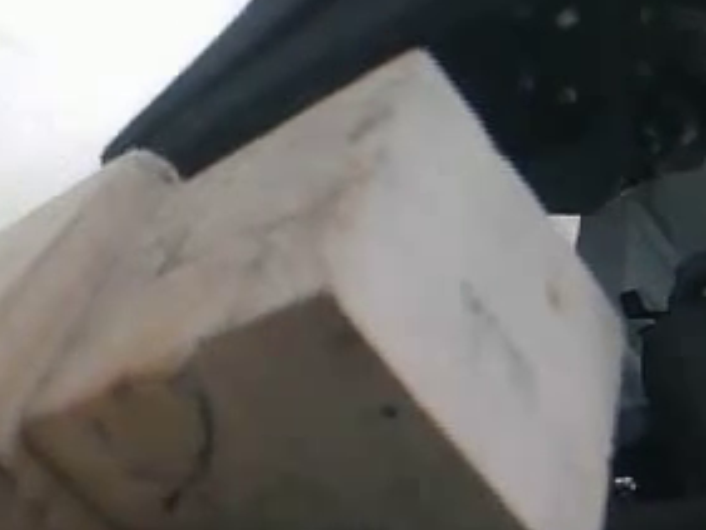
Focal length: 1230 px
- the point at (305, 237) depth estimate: 10.4 cm.
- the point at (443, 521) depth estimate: 10.4 cm.
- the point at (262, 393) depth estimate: 10.1 cm.
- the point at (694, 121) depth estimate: 19.4 cm.
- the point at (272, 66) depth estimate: 15.9 cm.
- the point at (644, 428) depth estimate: 151.3 cm.
